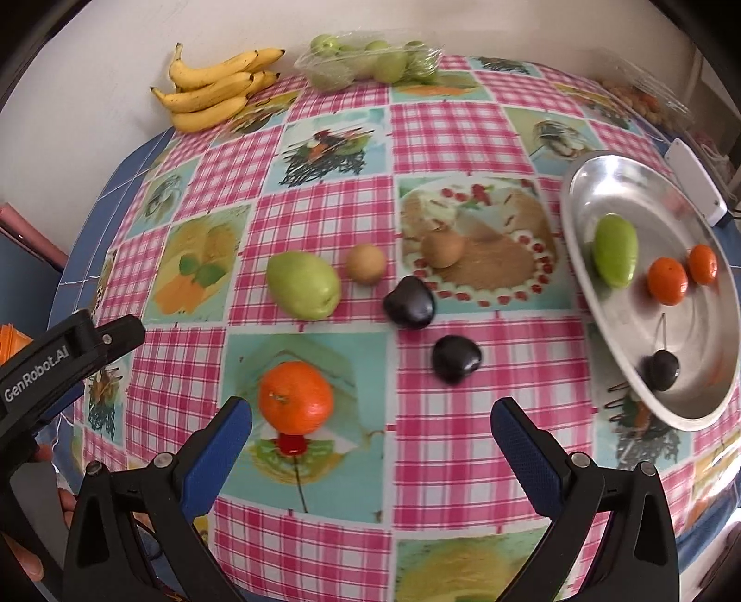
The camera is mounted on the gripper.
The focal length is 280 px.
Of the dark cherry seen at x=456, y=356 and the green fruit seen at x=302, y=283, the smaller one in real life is the dark cherry.
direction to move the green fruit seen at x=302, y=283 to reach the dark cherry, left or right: right
